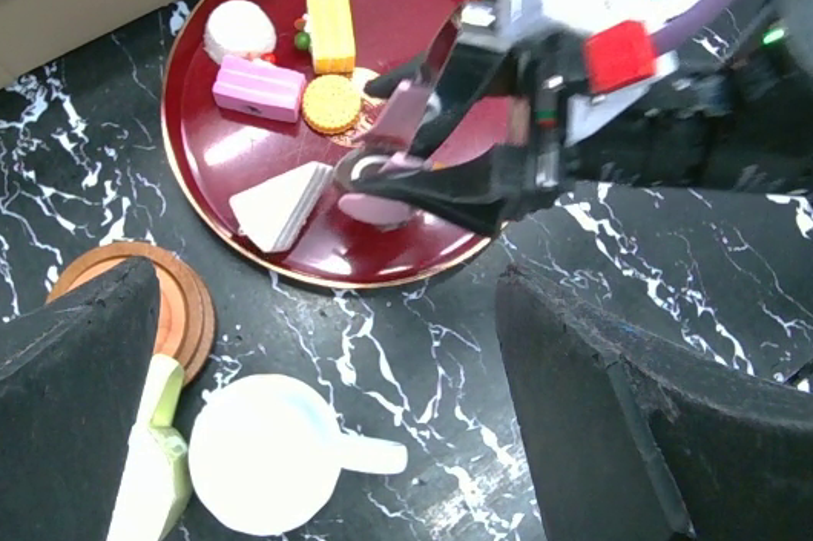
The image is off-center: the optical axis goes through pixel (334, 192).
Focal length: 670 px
> Along the camera axes (x right, y up, z backward), how far is the white puff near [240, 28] from the camera in each direction? Give signed values in centimeters.
(-7.5, 13.0, -52.7)
> Could you estimate the x, y, z coordinates of the white mug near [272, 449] relative to the camera? I'd like them in centimeters, and the axes are x right, y up, z backward.
(-3.6, -14.9, -38.1)
> hey, could you tell me where the white cake slice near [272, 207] is compared to the gripper's fingertips? i'd like x, y, z in centimeters, with the camera's axes being x right, y up, z backward.
(-4.1, 0.7, -31.7)
